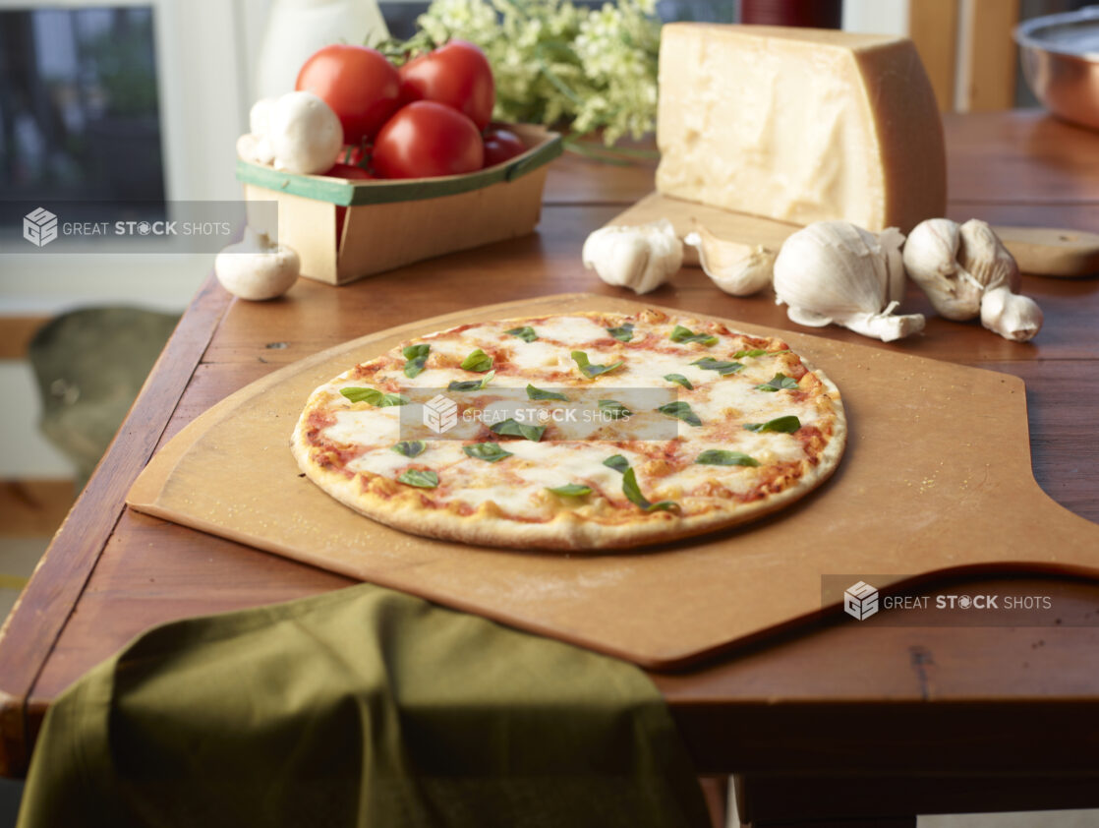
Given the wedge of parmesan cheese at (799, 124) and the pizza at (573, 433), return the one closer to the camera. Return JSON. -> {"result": "pizza"}
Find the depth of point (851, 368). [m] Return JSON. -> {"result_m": 1.07}
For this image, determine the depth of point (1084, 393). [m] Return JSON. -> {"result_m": 1.05}
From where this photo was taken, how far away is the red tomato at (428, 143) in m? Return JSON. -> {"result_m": 1.24}
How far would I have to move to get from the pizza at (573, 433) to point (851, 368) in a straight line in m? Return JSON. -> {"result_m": 0.20}
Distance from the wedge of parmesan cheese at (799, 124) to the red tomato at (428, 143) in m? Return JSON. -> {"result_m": 0.27}
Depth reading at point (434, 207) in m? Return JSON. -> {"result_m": 1.27}
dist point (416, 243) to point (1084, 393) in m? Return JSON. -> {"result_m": 0.49}
